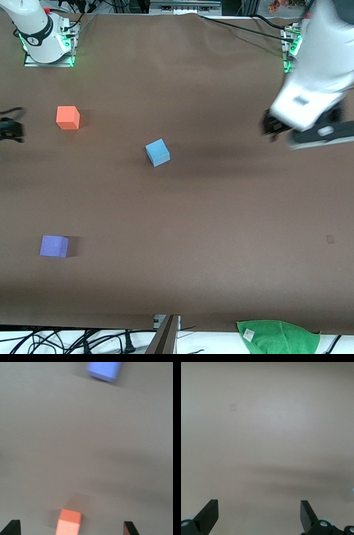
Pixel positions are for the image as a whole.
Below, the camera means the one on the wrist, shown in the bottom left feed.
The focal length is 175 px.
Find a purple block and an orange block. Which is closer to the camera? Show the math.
Purple block: pixel (105, 364), depth ≈ 37.2 cm
Orange block: pixel (68, 524), depth ≈ 49.9 cm
Comparison: 37.2 < 49.9
Answer: purple block
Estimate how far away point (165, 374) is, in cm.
42.7
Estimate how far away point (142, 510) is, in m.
0.54
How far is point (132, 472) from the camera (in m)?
0.50
